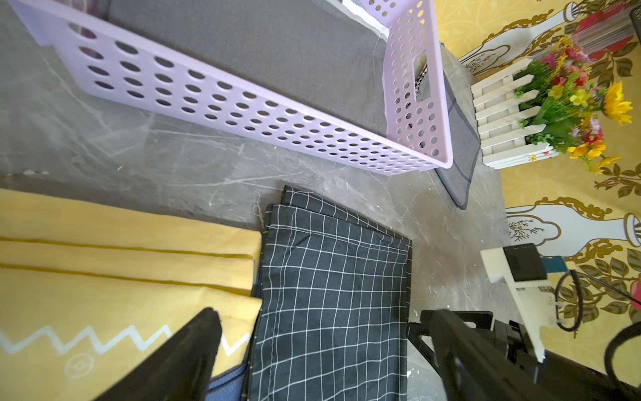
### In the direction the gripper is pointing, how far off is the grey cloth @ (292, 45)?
about 20.2 cm

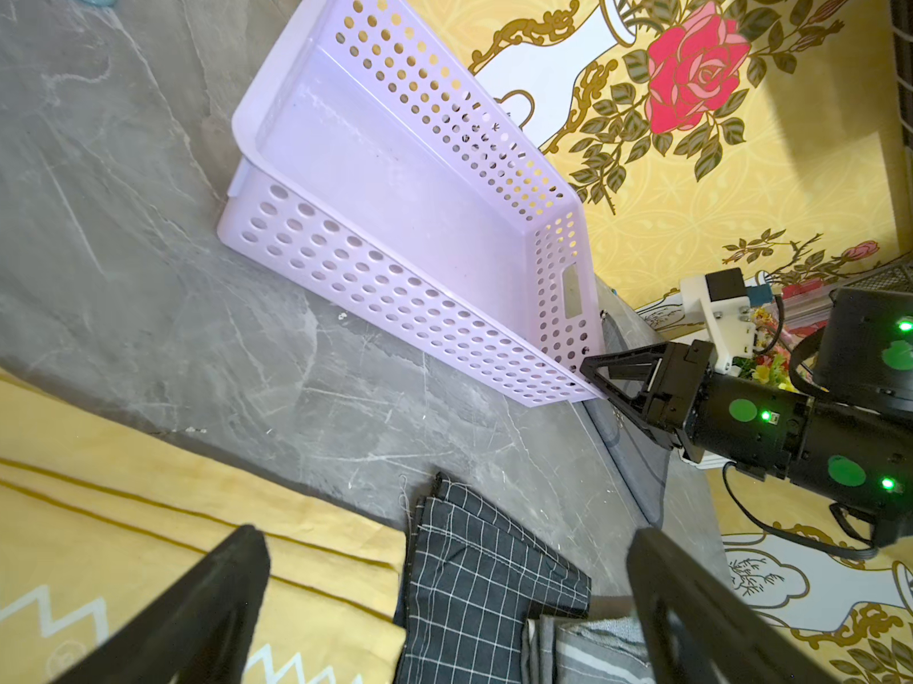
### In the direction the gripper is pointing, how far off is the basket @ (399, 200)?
about 31.6 cm

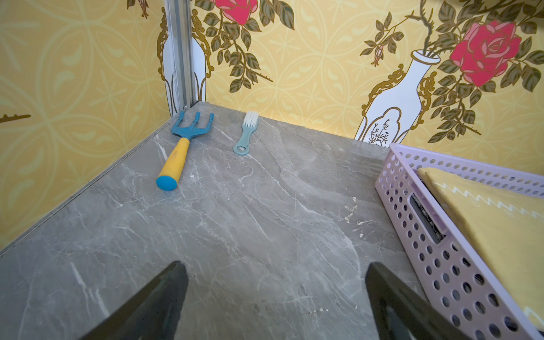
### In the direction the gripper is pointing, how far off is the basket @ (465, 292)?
about 4.3 cm

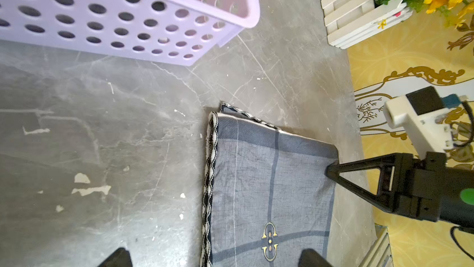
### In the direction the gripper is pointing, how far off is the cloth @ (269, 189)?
about 13.3 cm

